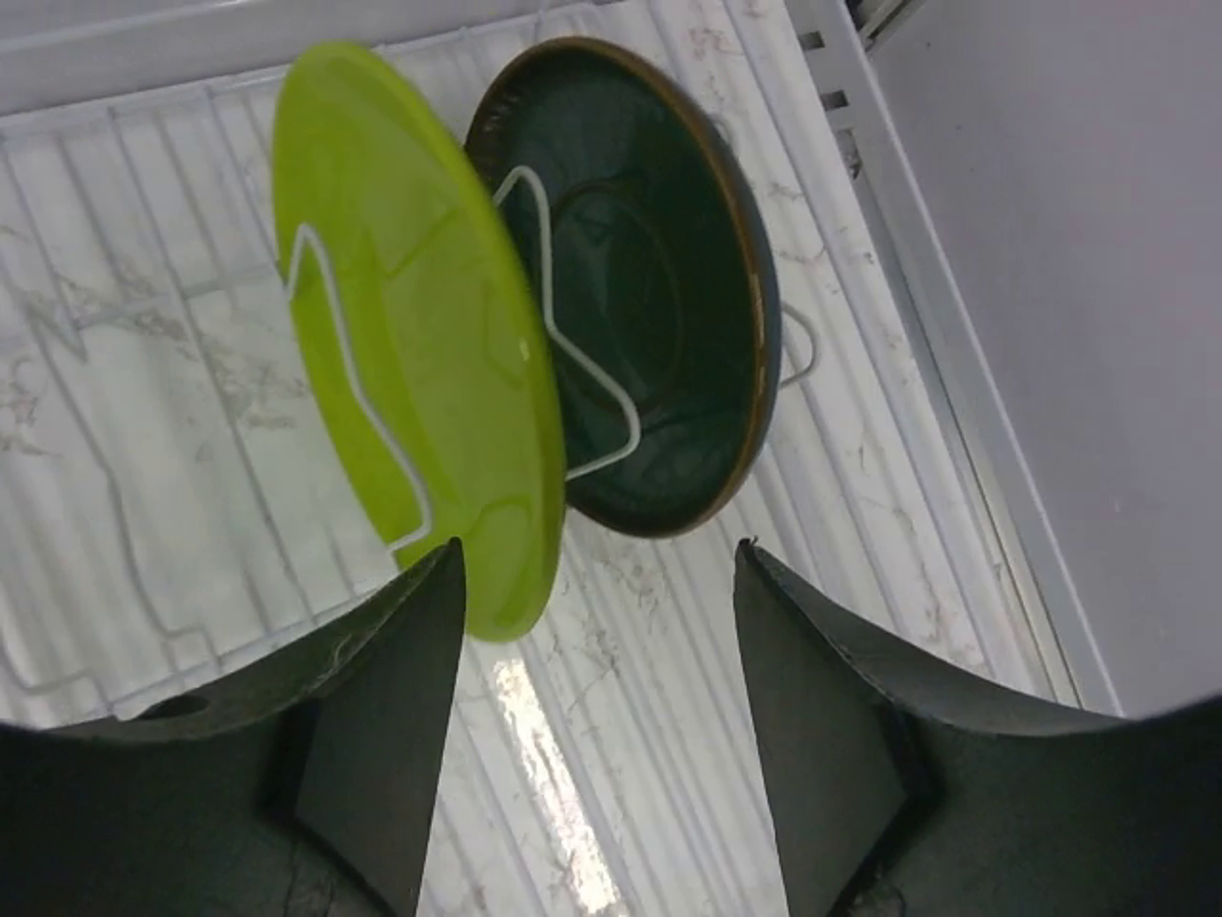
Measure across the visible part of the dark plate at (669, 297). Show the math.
True span ≈ 12.3 cm
Opposite edges: (571, 39), (710, 514)
Span in the image = √((710 - 571)² + (514 - 39)²) = 495 px
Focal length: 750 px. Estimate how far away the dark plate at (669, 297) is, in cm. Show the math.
Depth = focal length · true span / span in the image = 750 · 12.3 / 495 = 18.6 cm
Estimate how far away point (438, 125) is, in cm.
13.3
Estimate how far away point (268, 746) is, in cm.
6.3
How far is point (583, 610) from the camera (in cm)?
27.9
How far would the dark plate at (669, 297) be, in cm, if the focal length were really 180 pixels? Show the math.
Depth = focal length · true span / span in the image = 180 · 12.3 / 495 = 4.5 cm
